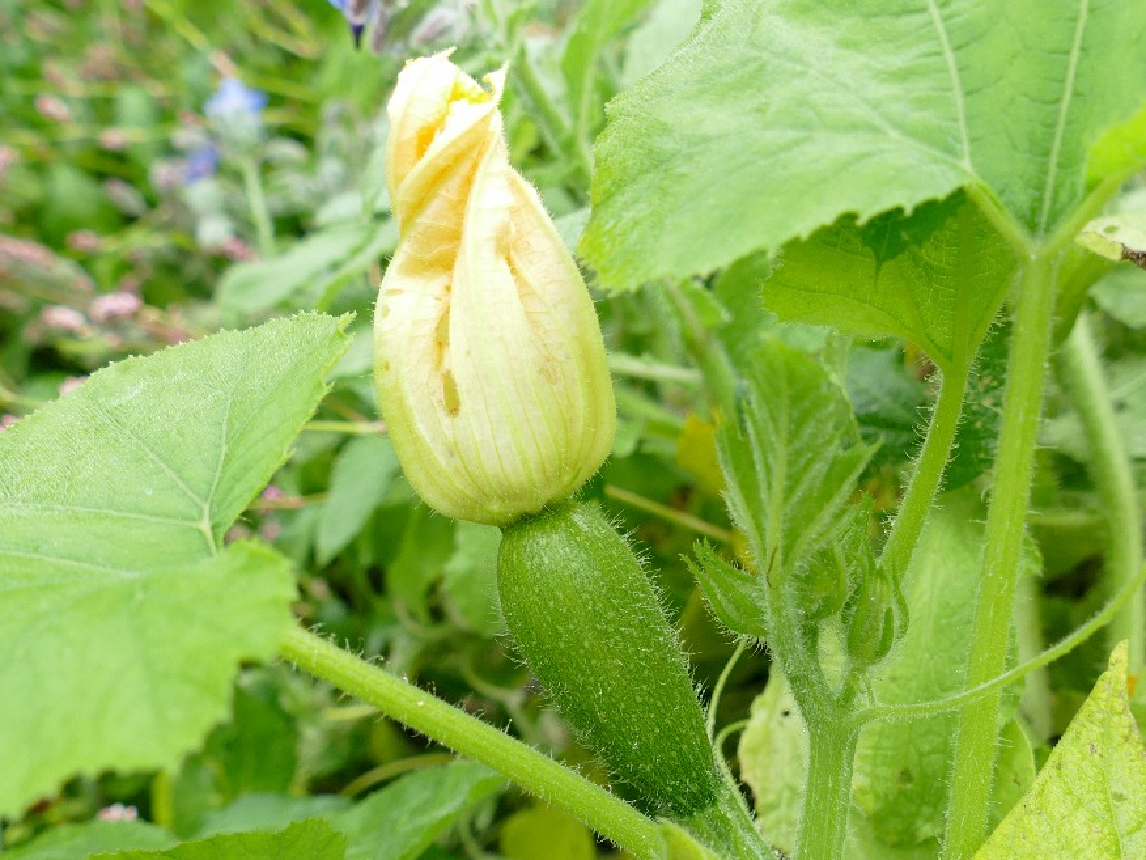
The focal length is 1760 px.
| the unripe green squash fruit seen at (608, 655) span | 6.6 centimetres |
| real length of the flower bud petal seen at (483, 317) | 8.6 centimetres |
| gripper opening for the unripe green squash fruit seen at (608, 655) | 2.7 centimetres |
